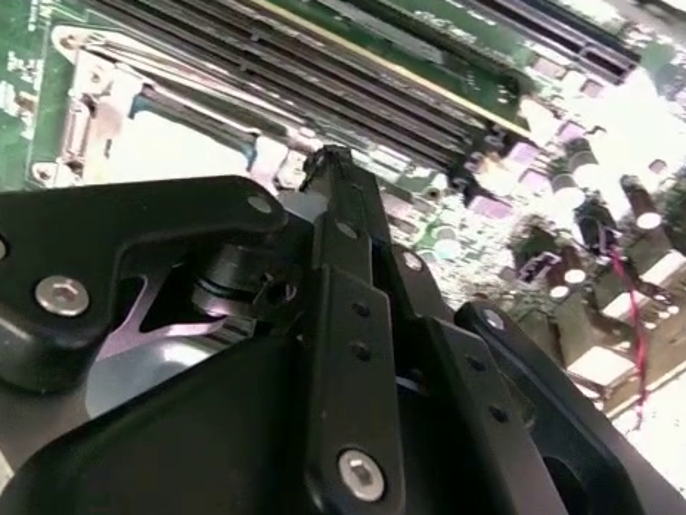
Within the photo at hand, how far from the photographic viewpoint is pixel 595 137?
0.583 ft

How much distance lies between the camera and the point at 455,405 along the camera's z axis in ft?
0.289

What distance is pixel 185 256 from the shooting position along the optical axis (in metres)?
0.102

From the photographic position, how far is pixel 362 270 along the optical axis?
0.116 meters

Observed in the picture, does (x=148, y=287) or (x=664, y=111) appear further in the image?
(x=664, y=111)

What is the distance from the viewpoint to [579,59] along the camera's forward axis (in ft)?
0.507

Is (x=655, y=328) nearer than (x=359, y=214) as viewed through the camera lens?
No

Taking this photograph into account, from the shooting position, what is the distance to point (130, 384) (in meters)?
0.246

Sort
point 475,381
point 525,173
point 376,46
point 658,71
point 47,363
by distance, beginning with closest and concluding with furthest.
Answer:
point 47,363
point 475,381
point 376,46
point 658,71
point 525,173

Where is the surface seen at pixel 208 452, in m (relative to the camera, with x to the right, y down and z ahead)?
(-0.016, 0.023, 0.068)

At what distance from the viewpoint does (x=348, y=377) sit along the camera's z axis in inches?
3.13

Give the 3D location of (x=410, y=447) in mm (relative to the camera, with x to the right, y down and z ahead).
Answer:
(9, 27, 85)

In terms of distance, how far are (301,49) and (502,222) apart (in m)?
0.089

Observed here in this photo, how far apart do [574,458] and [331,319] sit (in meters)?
0.050

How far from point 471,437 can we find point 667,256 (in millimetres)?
133

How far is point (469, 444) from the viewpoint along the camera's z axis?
0.082m

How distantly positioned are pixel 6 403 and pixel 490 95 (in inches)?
5.01

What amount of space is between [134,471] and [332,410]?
0.078 feet

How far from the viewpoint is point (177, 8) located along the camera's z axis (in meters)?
0.160

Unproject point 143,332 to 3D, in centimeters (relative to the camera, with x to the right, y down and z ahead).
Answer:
(-3.5, 1.3, 10.1)

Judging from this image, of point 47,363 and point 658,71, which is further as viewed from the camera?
point 658,71

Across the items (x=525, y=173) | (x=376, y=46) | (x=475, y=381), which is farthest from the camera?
(x=525, y=173)

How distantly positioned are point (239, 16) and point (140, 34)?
32 millimetres
